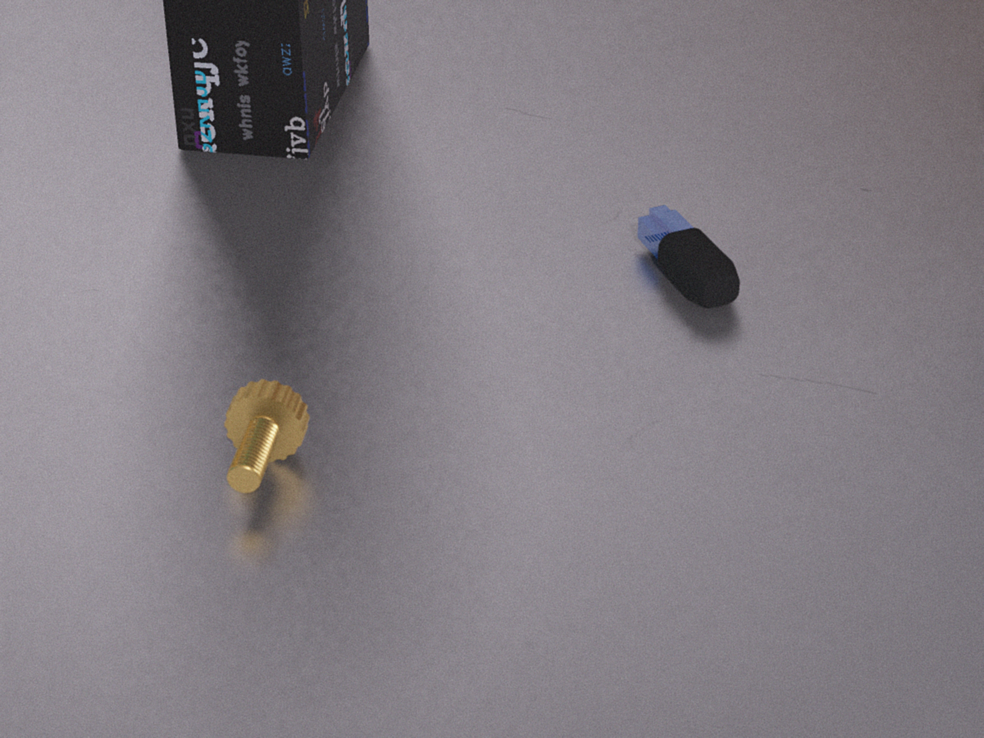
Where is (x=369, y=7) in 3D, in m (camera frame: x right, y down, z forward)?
(-0.043, -0.128, 0.703)

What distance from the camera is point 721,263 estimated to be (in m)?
0.531

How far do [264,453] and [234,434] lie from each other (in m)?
0.016

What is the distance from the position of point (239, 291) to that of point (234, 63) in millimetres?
86

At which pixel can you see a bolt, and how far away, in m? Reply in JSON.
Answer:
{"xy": [262, 430], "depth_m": 0.466}

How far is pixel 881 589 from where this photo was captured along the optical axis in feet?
1.433

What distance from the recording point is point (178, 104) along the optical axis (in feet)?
1.980

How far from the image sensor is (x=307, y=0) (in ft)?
1.928

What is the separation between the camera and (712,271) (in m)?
0.529

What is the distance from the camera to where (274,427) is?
0.469 m

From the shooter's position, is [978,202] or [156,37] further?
[156,37]

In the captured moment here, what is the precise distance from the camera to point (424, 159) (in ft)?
1.991

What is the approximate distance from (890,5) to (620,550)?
325 millimetres

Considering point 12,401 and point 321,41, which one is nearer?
point 12,401

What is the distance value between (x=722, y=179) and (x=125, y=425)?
204 mm

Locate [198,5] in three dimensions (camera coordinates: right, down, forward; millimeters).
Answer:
(-86, -107, 584)

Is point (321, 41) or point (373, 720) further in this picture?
point (321, 41)

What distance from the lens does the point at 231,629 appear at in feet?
1.401
